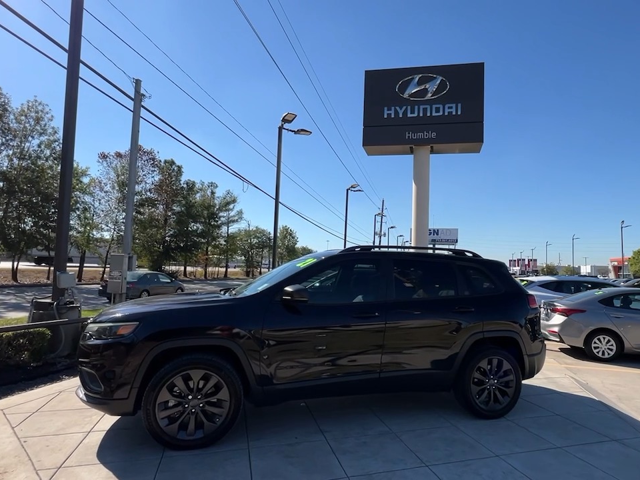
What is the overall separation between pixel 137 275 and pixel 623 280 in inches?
1261

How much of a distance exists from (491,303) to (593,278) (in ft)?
37.8

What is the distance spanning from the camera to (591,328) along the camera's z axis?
799cm

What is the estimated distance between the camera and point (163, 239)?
131 feet

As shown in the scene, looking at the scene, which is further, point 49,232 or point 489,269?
point 49,232

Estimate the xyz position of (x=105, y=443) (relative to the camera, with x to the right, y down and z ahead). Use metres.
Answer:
(-1.81, 1.73, 3.92)

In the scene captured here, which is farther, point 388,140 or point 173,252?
point 173,252

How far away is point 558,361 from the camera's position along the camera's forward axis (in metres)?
8.05

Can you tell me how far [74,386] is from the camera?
5.80m

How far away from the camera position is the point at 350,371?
404cm

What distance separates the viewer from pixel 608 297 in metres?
8.16

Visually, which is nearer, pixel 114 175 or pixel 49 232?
pixel 49 232

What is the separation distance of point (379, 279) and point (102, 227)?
3485cm

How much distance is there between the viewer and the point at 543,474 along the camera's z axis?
3269mm

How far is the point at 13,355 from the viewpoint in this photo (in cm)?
634

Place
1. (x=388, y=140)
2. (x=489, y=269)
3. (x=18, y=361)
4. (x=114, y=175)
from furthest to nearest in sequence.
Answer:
1. (x=114, y=175)
2. (x=388, y=140)
3. (x=18, y=361)
4. (x=489, y=269)

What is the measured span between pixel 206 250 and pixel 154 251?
23.6 feet

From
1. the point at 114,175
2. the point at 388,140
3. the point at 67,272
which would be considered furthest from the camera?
the point at 114,175

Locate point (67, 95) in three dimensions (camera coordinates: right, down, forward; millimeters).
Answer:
(-4143, -2390, 7706)

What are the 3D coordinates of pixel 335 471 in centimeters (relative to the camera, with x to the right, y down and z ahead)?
(13, 177, 337)

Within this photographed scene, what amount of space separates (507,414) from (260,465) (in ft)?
8.86

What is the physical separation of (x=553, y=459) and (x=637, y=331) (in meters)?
5.83

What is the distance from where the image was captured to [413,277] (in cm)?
443
